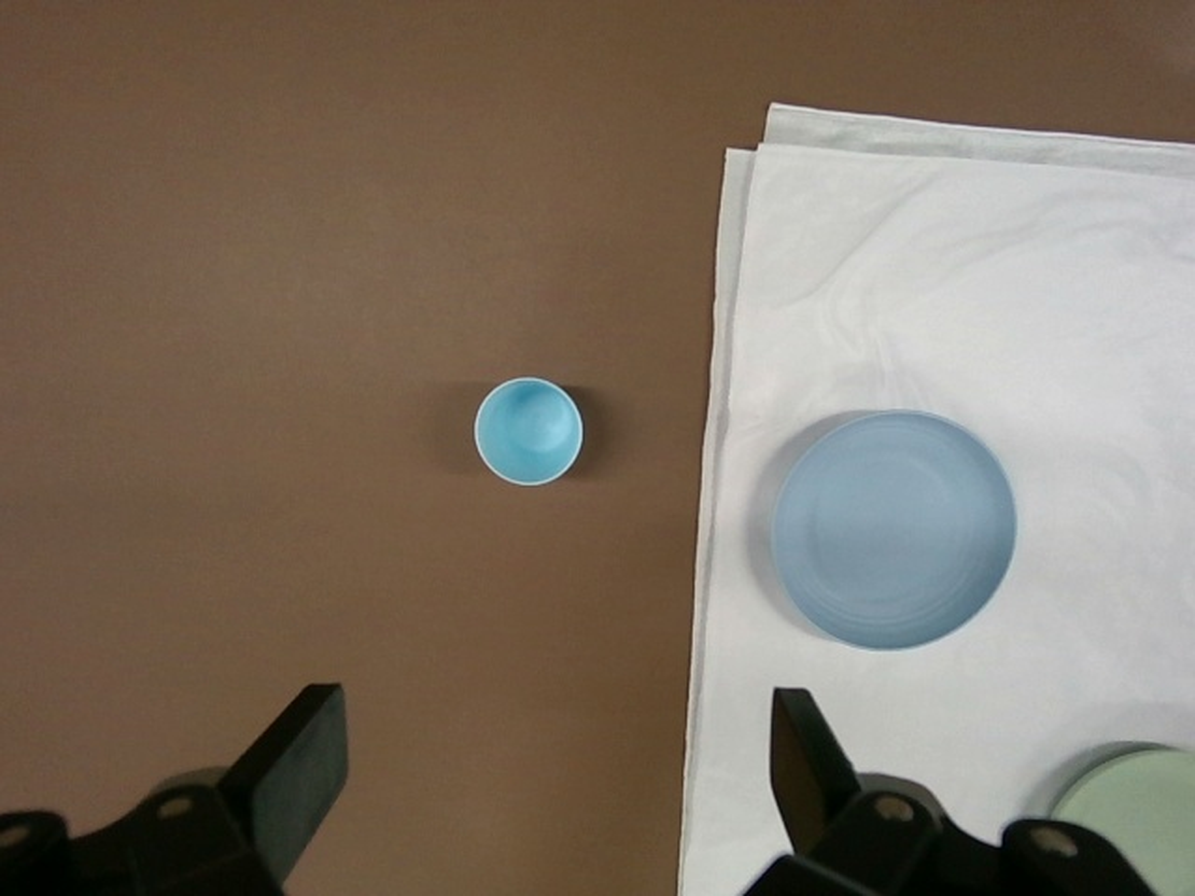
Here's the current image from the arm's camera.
which one is shorter in length in real life, the blue cup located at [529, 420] or the blue plate located at [893, 527]?
blue cup
Taking the blue plate located at [893, 527] as the reference point, is the blue cup to the right or to the left in the picture?
left
